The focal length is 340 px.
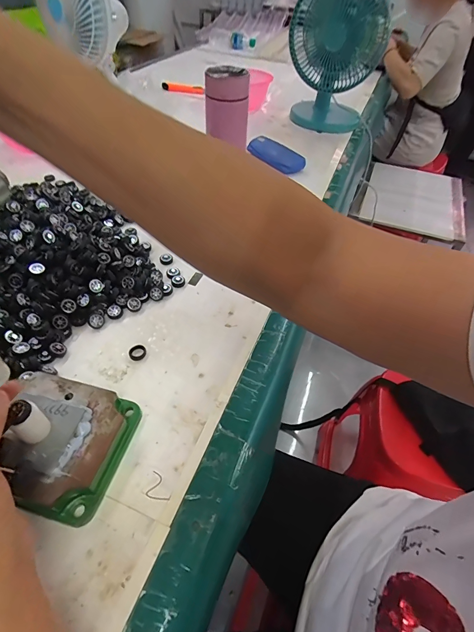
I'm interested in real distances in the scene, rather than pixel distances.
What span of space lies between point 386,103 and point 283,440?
1.522 meters

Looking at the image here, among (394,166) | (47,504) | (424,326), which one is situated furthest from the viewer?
(394,166)

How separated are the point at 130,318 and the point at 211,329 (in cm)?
11.0

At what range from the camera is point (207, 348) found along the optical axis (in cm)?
42.4

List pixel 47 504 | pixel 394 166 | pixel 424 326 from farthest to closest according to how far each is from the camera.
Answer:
pixel 394 166 → pixel 47 504 → pixel 424 326

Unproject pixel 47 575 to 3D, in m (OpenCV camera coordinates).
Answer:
(-0.152, 0.209, 0.272)

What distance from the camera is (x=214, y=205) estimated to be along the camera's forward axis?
200 mm

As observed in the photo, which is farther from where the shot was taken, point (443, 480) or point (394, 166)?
point (394, 166)

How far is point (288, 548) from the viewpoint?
476mm

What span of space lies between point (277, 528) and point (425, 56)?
5.276 ft

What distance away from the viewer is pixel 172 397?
1.240 feet

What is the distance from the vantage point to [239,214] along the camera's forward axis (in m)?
0.202

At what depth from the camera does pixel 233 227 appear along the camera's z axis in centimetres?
20.6

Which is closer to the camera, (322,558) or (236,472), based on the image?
(236,472)

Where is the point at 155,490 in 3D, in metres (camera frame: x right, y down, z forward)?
(-0.076, 0.162, 0.315)

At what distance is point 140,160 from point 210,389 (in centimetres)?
26.3

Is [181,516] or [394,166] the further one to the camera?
[394,166]

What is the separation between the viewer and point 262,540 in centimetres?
49.3

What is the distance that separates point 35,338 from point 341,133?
921 millimetres

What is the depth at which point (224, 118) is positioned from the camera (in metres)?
0.502

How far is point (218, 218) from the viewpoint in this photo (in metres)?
0.204

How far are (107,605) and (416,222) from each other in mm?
1366

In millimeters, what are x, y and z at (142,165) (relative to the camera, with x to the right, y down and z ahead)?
(-53, -84, 189)
